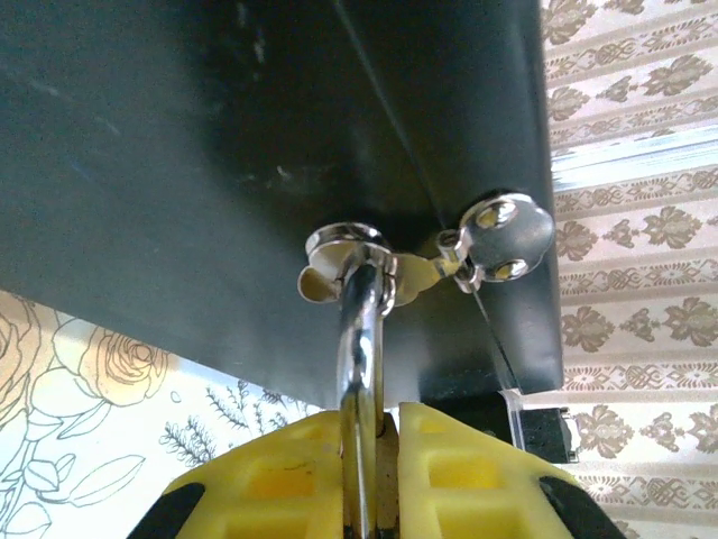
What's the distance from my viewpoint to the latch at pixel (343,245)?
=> 76 millimeters
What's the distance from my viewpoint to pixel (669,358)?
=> 585 millimeters
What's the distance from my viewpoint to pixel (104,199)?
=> 72 millimeters
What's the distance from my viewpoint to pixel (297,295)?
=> 102 millimeters
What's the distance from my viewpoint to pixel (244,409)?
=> 159 millimeters
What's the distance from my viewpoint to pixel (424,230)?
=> 78 millimeters
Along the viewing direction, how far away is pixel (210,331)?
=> 117 millimeters
